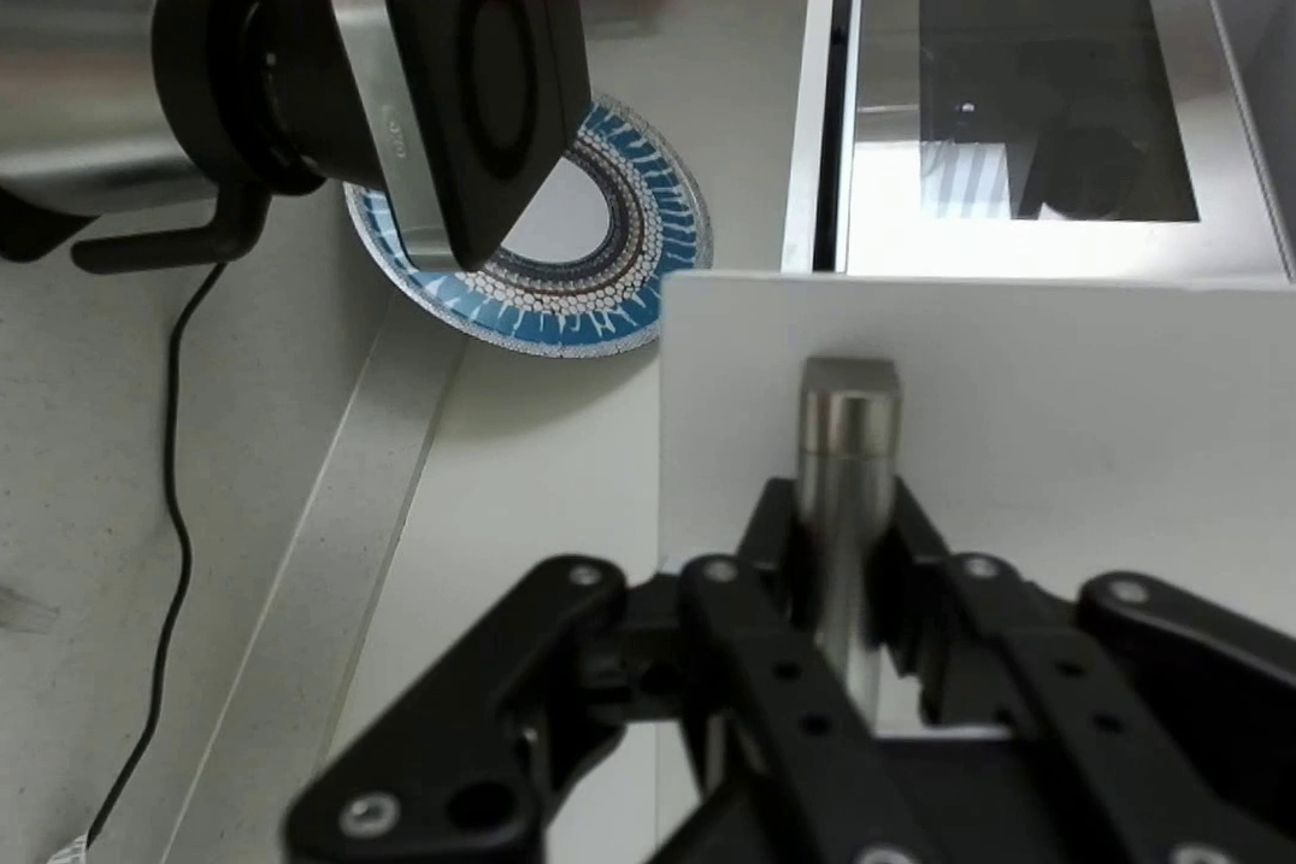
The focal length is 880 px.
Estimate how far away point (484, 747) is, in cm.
9.1
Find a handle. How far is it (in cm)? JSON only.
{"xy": [205, 245], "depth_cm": 50.0}
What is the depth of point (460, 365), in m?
0.994
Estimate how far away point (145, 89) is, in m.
0.477
